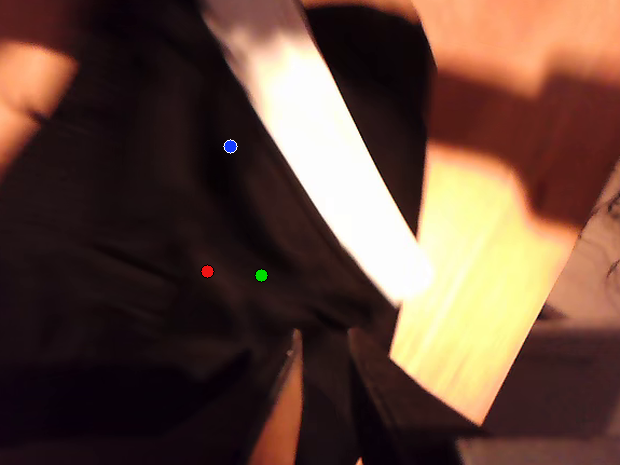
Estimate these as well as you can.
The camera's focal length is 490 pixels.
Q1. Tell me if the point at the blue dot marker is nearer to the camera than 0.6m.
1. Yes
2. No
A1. 1

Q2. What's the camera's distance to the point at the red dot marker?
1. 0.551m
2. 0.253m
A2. 2

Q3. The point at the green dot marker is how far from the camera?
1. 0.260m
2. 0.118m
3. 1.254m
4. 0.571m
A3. 1

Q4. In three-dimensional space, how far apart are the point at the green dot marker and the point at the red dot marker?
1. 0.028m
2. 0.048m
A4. 1

